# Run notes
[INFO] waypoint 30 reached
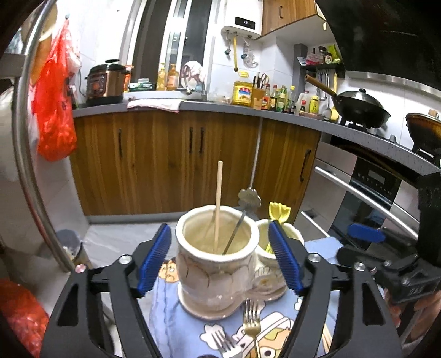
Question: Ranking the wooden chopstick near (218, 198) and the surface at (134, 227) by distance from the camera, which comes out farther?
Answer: the surface at (134, 227)

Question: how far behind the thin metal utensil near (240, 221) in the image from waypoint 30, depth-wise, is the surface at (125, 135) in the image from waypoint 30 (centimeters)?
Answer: approximately 60.7 centimetres

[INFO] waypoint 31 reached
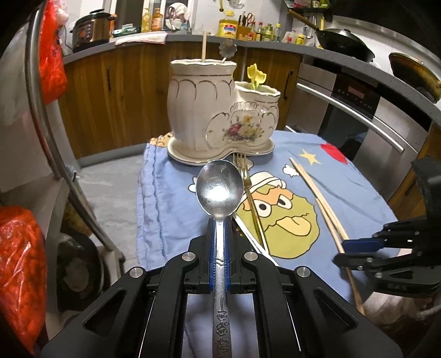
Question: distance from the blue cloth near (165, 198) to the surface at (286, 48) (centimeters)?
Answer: approximately 81.0 centimetres

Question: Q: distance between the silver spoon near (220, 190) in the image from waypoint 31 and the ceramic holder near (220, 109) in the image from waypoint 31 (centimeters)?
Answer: approximately 10.6 centimetres

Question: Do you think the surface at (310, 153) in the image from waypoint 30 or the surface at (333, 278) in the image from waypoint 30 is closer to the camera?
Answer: the surface at (333, 278) in the image from waypoint 30

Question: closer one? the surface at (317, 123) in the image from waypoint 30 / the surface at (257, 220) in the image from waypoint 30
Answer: the surface at (317, 123) in the image from waypoint 30

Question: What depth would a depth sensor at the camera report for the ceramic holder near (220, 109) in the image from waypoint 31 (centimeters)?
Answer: approximately 19.0 centimetres

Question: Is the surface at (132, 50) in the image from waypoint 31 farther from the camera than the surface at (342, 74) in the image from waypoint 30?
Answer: no

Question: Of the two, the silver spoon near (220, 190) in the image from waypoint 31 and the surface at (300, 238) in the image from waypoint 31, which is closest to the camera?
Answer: the silver spoon near (220, 190) in the image from waypoint 31

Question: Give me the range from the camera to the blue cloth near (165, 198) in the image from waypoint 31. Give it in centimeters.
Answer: approximately 19.9 centimetres

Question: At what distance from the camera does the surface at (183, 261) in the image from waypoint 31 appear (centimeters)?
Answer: approximately 7.3 centimetres

